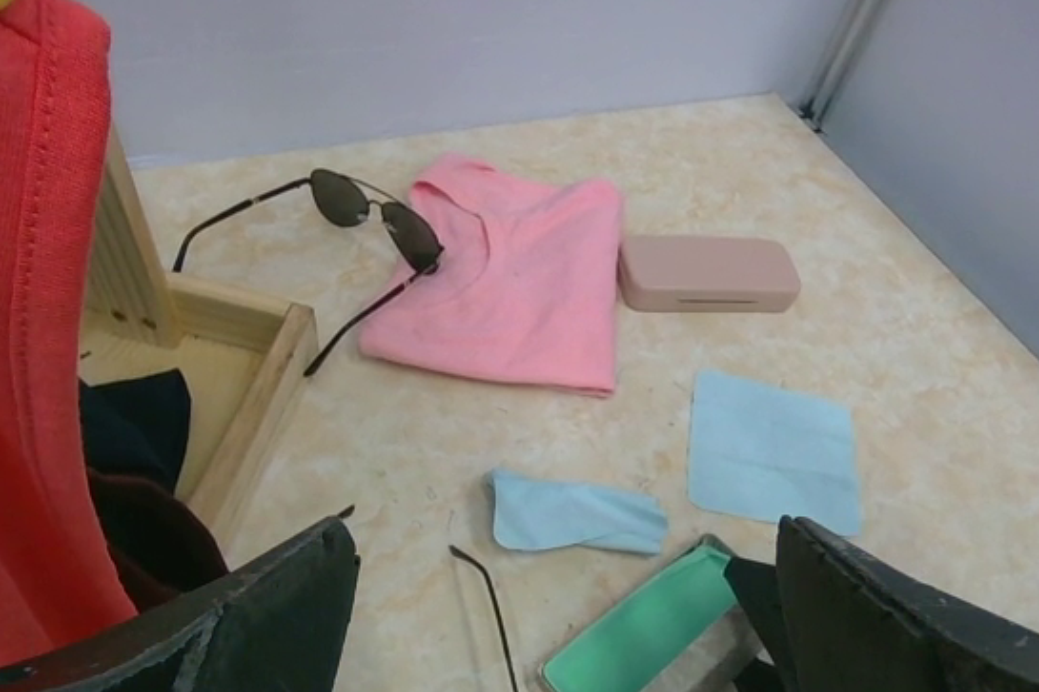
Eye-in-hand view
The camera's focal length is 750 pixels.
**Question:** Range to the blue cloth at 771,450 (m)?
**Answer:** The camera is 0.59 metres from the blue cloth at 771,450.

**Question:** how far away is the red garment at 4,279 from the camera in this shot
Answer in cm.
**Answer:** That's 11 centimetres.

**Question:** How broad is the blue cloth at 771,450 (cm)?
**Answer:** About 13 centimetres, judging by the image.

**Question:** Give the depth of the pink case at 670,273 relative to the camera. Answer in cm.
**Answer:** Close to 65 centimetres.

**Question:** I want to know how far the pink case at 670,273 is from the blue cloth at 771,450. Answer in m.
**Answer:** Somewhere around 0.18 metres.

